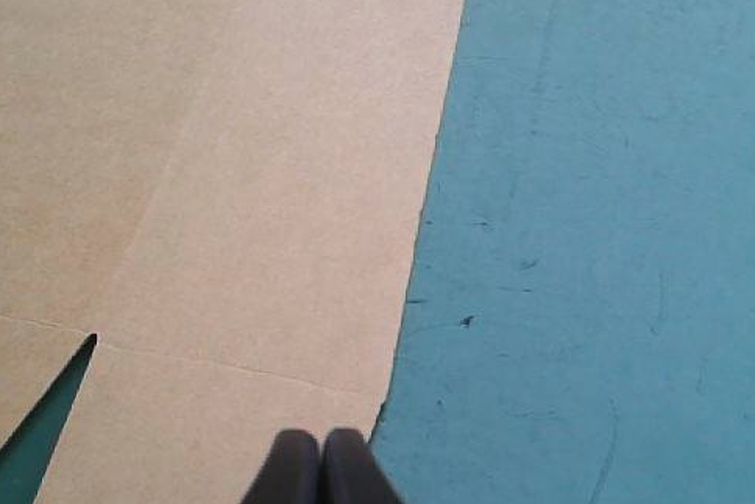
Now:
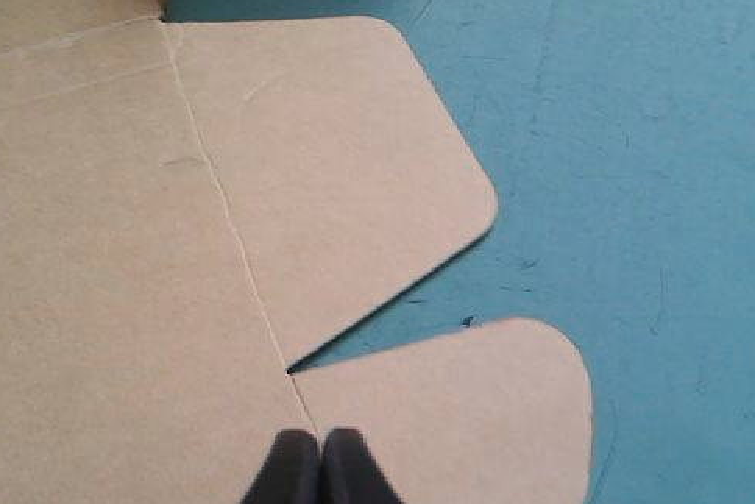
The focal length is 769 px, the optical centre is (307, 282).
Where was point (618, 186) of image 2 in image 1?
[618, 186]
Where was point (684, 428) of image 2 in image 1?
[684, 428]
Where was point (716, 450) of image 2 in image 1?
[717, 449]
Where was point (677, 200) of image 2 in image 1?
[677, 200]
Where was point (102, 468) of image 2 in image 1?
[103, 469]
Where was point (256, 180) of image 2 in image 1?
[257, 180]
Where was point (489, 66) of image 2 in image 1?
[489, 66]
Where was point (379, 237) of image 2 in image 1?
[380, 237]
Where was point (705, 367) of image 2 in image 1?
[705, 367]
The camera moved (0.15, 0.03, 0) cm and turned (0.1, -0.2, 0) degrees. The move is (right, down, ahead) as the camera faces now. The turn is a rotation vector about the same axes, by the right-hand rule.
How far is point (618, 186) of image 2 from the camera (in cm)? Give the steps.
Match in image 1: (618, 186)
Lens distortion: small
With the camera's turn undone = (618, 186) rotated by (-0.1, 0.2, 0) degrees = (621, 187)
Shift in x = 621 - 618 = 3 px, too small to triangulate
Depth by eye ≈ 29.4 cm
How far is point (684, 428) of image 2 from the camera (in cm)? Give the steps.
Match in image 1: (684, 428)
Lens distortion: small
With the camera's turn undone = (684, 428) rotated by (-0.1, 0.2, 0) degrees = (687, 430)
Shift in x = 687 - 684 = 3 px, too small to triangulate
Depth by eye ≈ 24.5 cm
